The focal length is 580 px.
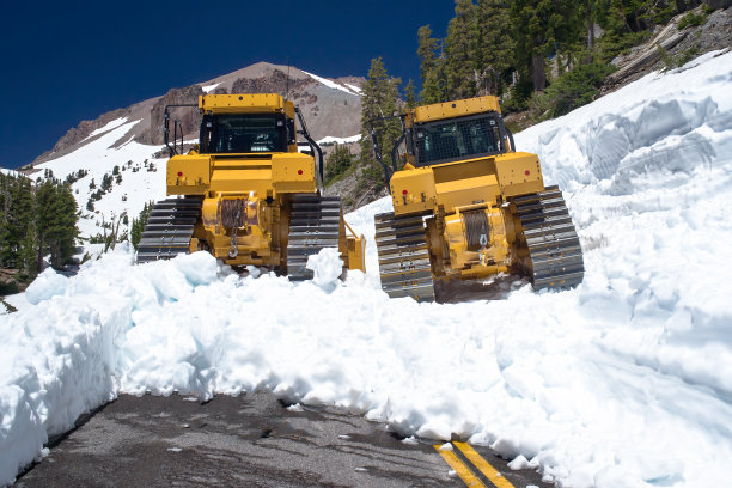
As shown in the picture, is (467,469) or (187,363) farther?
(187,363)

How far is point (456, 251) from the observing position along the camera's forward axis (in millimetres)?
8508

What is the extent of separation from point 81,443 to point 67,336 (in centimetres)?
91

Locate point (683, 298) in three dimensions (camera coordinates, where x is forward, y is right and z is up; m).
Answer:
(3.88, 2.11, -0.36)

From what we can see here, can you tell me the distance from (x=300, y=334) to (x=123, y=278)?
2.31 m

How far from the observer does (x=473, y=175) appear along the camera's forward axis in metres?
9.41

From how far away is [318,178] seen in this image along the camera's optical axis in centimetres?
1138

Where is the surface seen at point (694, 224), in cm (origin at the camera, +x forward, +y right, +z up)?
(536, 301, 18)

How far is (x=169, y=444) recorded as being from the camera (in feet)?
13.3

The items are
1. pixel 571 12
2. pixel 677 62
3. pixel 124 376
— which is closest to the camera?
pixel 124 376

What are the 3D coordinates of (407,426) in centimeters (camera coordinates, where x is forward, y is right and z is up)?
(439, 31, -137)

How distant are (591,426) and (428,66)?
5009 centimetres

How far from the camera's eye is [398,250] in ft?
29.0

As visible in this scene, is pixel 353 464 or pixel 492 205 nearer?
pixel 353 464

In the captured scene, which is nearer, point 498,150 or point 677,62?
point 498,150

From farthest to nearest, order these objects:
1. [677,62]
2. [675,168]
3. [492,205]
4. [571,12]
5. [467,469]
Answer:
[571,12] → [677,62] → [675,168] → [492,205] → [467,469]

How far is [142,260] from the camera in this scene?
917 centimetres

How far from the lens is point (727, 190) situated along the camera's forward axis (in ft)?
29.5

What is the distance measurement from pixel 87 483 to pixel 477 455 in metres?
2.44

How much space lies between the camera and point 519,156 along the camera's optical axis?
8.85m

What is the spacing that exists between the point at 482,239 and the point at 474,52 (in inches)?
1534

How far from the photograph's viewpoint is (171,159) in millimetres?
9633

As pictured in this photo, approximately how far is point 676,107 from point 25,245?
51245mm
